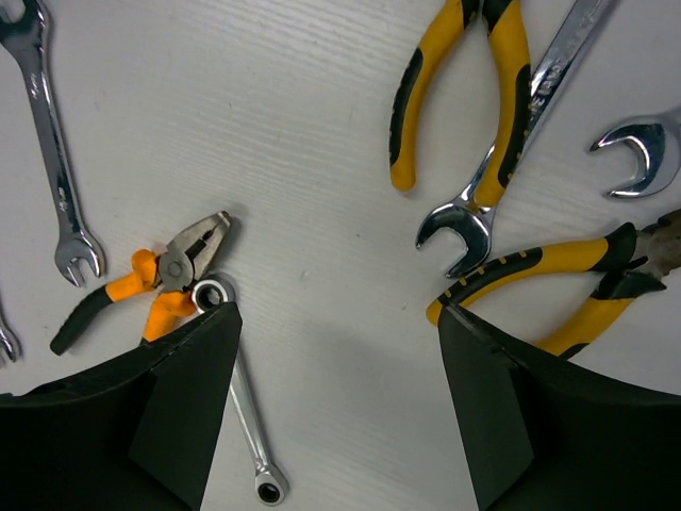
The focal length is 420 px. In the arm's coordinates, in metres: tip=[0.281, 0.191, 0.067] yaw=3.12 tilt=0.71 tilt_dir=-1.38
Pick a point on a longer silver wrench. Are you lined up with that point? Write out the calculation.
Longer silver wrench: at (460, 215)
Spot straight below the gripper: (360, 274)
Offset right in the picture: about 0.046 m
Offset up in the picture: about 0.030 m
Picture right, in the arm's axes = (cos(yaw), sin(yaw)) = (cos(3.12), sin(3.12)) = (-1.000, 0.022)
Picture up, in the arm's axes = (-sin(yaw), cos(yaw)) = (-0.022, -1.000)
Move = offset right * picture right + offset up * picture up = 0.046 * (-1.000, 0.022) + 0.030 * (-0.022, -1.000) = (-0.047, -0.029) m
New position = tip + move = (0.281, 0.191) + (-0.047, -0.029) = (0.234, 0.162) m
Length of the move = sqrt((-0.047)^2 + (-0.029)^2) = 0.055 m
Lined up (within 0.02 m)? 0.055 >= 0.02, so no
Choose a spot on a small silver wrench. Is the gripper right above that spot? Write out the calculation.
Small silver wrench: at (25, 37)
Spot straight below the gripper: (360, 274)
Offset right in the picture: about -0.177 m
Offset up in the picture: about 0.121 m
Picture right, in the arm's axes = (cos(yaw), sin(yaw)) = (cos(3.12), sin(3.12)) = (-1.000, 0.022)
Picture up, in the arm's axes = (-sin(yaw), cos(yaw)) = (-0.022, -1.000)
Move = offset right * picture right + offset up * picture up = -0.177 * (-1.000, 0.022) + 0.121 * (-0.022, -1.000) = (0.174, -0.125) m
New position = tip + move = (0.281, 0.191) + (0.174, -0.125) = (0.455, 0.066) m
Length of the move = sqrt(0.174^2 + (-0.125)^2) = 0.214 m
Lined up (within 0.02 m)? 0.214 >= 0.02, so no
